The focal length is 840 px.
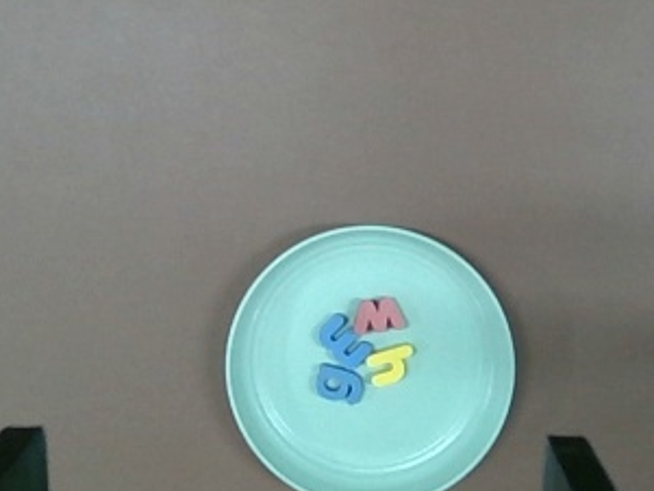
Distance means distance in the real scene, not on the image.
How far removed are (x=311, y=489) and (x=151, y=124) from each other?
0.923ft

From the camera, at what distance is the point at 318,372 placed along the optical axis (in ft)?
2.015

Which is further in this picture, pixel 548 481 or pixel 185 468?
pixel 185 468

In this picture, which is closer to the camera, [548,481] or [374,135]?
[548,481]

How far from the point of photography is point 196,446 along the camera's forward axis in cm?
63.3

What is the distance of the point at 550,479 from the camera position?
0.148m

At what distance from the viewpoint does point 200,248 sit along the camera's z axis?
0.611 m

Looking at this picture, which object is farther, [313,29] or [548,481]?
[313,29]

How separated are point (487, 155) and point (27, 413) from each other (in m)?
0.383

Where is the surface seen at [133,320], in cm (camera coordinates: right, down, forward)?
(-13.9, 5.3, 62.1)

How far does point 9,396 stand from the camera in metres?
0.633

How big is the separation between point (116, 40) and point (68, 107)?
5.9 centimetres

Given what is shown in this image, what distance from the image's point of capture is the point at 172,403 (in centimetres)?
62.8

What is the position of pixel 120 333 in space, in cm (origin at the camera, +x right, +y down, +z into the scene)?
(-14.9, 6.2, 62.3)

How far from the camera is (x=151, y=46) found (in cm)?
59.2

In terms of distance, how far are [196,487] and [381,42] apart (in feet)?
1.147

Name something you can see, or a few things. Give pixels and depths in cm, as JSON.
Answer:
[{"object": "green plate", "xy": [387, 461], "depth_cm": 61.9}]

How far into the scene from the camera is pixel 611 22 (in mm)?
577
